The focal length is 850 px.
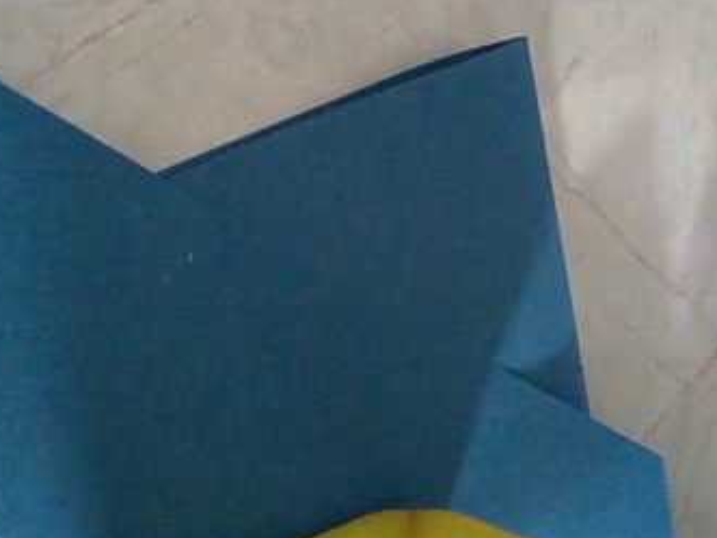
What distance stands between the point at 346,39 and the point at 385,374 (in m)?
0.033

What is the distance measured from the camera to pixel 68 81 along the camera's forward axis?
0.217 ft

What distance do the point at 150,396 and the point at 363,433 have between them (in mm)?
23

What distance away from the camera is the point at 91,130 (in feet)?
0.223

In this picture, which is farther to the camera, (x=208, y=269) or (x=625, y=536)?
(x=625, y=536)

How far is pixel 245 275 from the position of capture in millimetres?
75

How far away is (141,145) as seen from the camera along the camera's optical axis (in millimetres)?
70

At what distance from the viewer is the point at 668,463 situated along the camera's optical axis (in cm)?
12.7

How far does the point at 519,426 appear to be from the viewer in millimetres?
99

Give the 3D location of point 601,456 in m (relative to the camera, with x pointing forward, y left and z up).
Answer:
(0.109, -0.031, -0.024)

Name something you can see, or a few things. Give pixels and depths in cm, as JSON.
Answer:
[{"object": "paper", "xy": [204, 344], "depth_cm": 7.3}]

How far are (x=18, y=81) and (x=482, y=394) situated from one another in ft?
0.188

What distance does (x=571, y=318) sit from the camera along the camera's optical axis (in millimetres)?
103

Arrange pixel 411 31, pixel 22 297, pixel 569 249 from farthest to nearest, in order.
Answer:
1. pixel 569 249
2. pixel 411 31
3. pixel 22 297

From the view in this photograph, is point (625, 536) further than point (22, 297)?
Yes

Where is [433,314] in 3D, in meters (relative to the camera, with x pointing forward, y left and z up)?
(0.089, -0.008, -0.005)

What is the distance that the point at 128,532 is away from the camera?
72 mm
